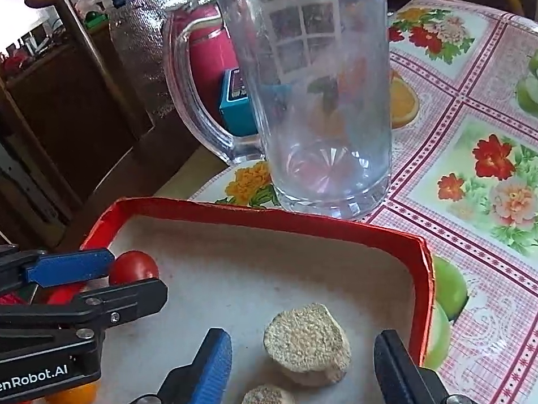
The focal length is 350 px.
Operator: Does hugging the right side of the frame give more or less clearance from the green fruit located at (450,280) than hugging the left side?
Robot: less
Operator: For a person standing opposite the camera and facing it, which side of the green fruit located at (450,280) is the round tan slice located at (302,339) on from their point of view, left or right?
Robot: right
